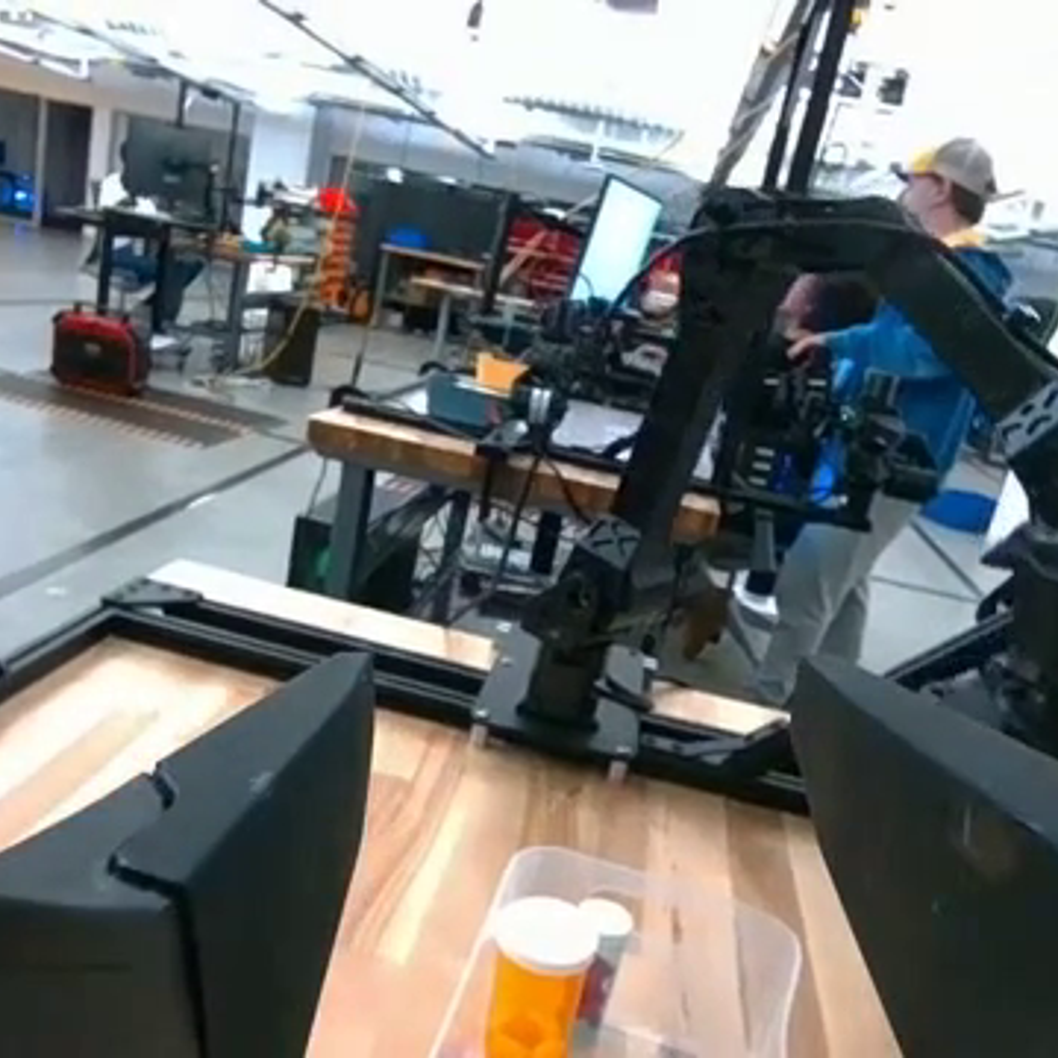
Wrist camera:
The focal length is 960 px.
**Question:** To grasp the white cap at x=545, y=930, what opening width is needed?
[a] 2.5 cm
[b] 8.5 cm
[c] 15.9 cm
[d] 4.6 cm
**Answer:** d

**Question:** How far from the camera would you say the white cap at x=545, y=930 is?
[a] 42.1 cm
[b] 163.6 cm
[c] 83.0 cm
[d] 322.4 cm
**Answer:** a

